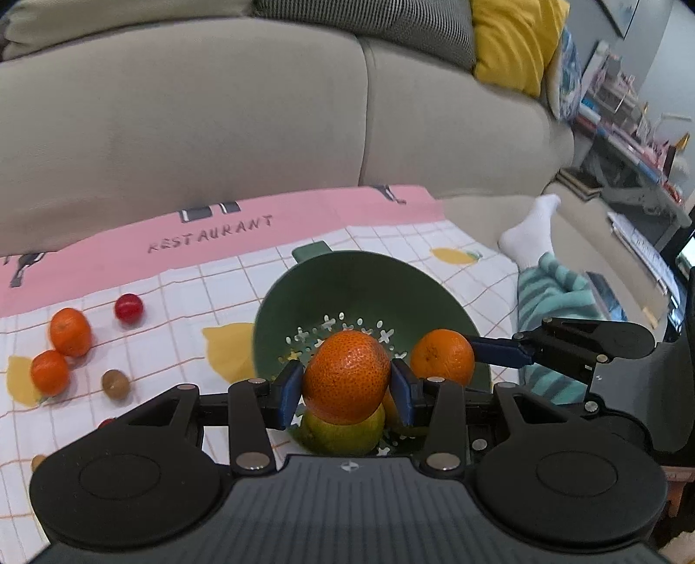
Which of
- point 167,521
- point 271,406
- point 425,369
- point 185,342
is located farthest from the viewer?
point 185,342

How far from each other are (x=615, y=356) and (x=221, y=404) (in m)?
0.20

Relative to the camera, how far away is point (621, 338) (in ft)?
0.48

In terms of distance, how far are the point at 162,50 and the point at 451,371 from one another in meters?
0.48

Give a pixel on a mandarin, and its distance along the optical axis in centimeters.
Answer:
[345,377], 12.8 centimeters

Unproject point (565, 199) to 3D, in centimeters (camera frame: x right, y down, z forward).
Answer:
(71.9, -30.1, 87.1)

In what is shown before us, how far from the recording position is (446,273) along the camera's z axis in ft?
1.44

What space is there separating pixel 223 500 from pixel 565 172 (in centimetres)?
124.9

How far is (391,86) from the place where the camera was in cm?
48.5

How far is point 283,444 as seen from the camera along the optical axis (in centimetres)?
23.5

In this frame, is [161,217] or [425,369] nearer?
[425,369]

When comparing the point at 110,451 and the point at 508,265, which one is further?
the point at 508,265

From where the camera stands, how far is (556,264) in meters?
0.39

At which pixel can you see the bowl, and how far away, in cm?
[370, 281], 31.0 cm

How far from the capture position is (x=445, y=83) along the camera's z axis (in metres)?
0.54

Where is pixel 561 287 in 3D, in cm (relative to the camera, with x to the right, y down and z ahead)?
(28.3, -0.3, 36.5)

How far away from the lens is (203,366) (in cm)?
25.9

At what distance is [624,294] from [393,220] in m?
0.68

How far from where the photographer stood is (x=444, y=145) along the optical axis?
59.4 cm
